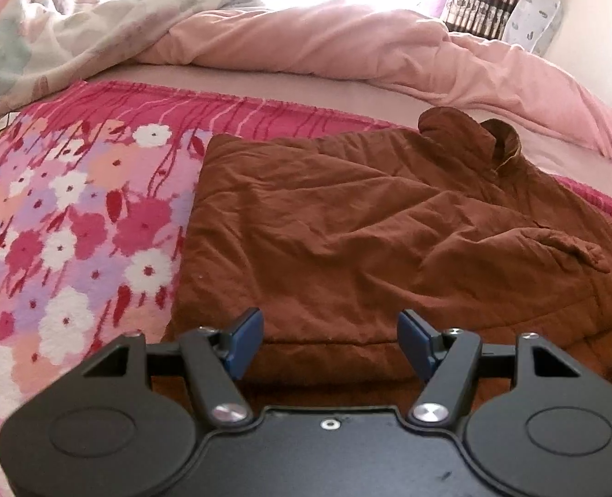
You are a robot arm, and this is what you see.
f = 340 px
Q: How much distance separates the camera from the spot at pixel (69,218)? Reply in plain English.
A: It's roughly 24.6 centimeters from the lens.
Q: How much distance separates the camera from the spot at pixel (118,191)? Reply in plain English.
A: It's roughly 27.7 centimeters from the lens.
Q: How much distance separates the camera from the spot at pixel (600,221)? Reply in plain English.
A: It's roughly 32.2 centimeters from the lens.
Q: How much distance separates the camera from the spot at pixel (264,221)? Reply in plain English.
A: It's roughly 22.1 centimeters from the lens.
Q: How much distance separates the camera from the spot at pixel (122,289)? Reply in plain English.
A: It's roughly 21.6 centimeters from the lens.
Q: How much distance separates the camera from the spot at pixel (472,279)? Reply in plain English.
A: It's roughly 21.8 centimeters from the lens.
